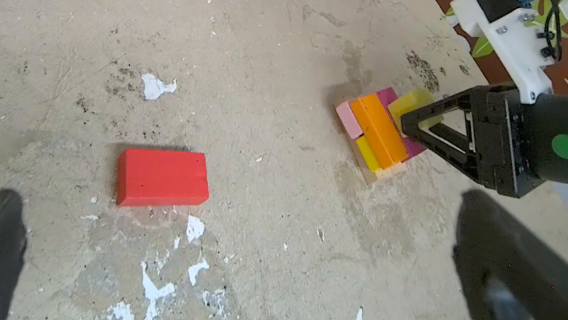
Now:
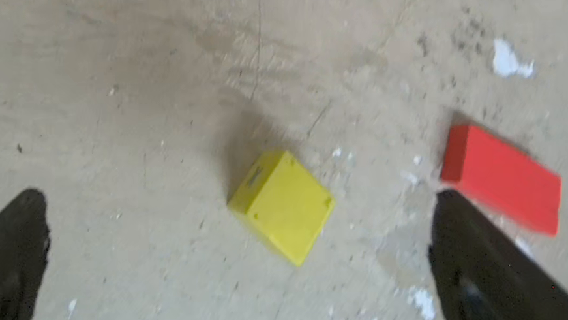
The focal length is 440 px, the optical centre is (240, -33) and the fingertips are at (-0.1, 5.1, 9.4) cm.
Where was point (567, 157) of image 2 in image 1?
[214, 136]
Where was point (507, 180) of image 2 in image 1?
[164, 176]
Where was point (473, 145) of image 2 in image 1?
[130, 165]
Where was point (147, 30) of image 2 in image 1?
out of view
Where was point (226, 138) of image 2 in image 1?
out of view
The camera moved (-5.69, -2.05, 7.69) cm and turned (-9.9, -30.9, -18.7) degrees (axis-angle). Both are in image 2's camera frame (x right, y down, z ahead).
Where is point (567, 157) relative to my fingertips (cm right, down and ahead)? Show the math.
In image 1: (214, 136)
Lens distortion: small
Without the rotation = (214, 136) rotated by (9.9, 30.9, 18.7) degrees = (414, 86)
Shift in x = 414 - 567 = -153 px
Pixels from centre = 414 - 240 = 174 px
Depth = (focal length * move right - pixels from centre * move ahead) / shift = (440 * (-5.69) - 174 * 7.69) / (-153) = (-2503.6 - 1338.06) / (-153) = -3841.66 / (-153) = 25.1 cm
Right of the camera ~ 18.7 cm
Down from the camera ~ 10.1 cm
From the fingertips = (right, down, depth) - fingertips = (18.7, 10.1, 25.1) - (-0.1, 5.1, 9.4) = (18.8, 5.0, 15.7) cm
Between the fingers? no
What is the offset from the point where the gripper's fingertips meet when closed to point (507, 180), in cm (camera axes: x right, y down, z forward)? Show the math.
In image 1: (164, 176)
Lens distortion: small
Without the rotation = (164, 176) rotated by (9.9, 30.9, 18.7) degrees = (352, 97)
Shift in x = 352 - 507 = -155 px
Pixels from centre = 352 - 240 = 112 px
Depth = (focal length * move right - pixels from centre * move ahead) / shift = (440 * (-5.69) - 112 * 7.69) / (-155) = (-2503.6 - 861.28) / (-155) = -3364.88 / (-155) = 21.7 cm
Right of the camera ~ 13.2 cm
Down from the camera ~ 9.8 cm
From the fingertips = (right, down, depth) - fingertips = (13.2, 9.8, 21.7) - (-0.1, 5.1, 9.4) = (13.3, 4.7, 12.3) cm
Between the fingers? no
